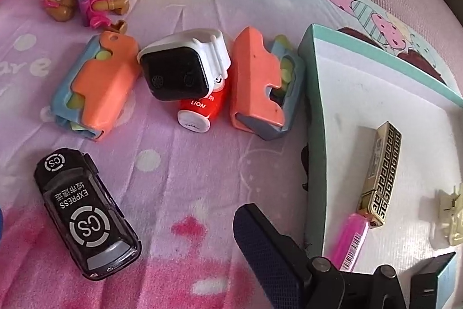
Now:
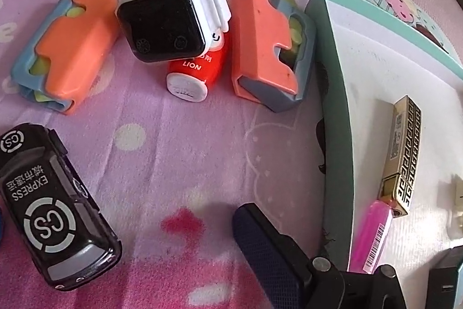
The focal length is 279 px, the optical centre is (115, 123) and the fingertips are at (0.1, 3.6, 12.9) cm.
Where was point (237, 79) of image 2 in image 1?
[234, 114]
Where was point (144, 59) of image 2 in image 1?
[160, 98]
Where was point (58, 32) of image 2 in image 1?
[90, 73]
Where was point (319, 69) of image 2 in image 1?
[306, 102]
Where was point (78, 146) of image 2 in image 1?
[106, 167]
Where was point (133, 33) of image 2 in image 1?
[150, 72]
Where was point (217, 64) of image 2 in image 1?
[218, 102]
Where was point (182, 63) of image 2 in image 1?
[190, 102]
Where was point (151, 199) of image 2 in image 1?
[164, 209]
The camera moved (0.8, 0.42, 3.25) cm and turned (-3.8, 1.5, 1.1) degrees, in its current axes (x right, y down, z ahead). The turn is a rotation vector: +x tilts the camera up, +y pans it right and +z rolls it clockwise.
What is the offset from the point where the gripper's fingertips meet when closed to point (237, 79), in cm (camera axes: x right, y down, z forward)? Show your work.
Match in image 1: (234, 114)
Lens distortion: too large to triangulate
Depth ≈ 12.2 cm
Right of the camera ≈ 5.7 cm
Down from the camera ≈ -2.1 cm
Offset = (right, down, depth) − fingertips = (5.7, -2.1, 12.2) − (0.1, 3.6, 12.9) = (5.6, -5.7, -0.7) cm
Would the fingertips close on that exact spot? no
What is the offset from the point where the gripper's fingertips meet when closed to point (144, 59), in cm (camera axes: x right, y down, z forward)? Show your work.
Match in image 1: (160, 98)
Lens distortion: small
Corrected for the turn = (160, 98) rotated by (3.8, -1.5, -1.1) degrees = (152, 79)
Shift in y = 79 − 59 = 20 px
Pixels from centre = 79 − 123 = -44 px
Depth = (focal length × move down − pixels from centre × move ahead) ÷ shift = (279 × 0.42 − (-44) × 3.25) ÷ 20 = (117.18 − (-143)) ÷ 20 = 260.18 ÷ 20 = 13.0 cm
Right of the camera = (x − centre x) × depth ÷ focal length = (144 − 115) × 13.0 ÷ 279 = 1.4 cm
Down from the camera = (y − centre y) × depth ÷ focal length = (59 − 123) × 13.0 ÷ 279 = -3.0 cm
Offset = (right, down, depth) − fingertips = (1.4, -3.0, 13.0) − (0.1, 3.6, 12.9) = (1.3, -6.6, 0.1) cm
Would the fingertips close on that exact spot? no
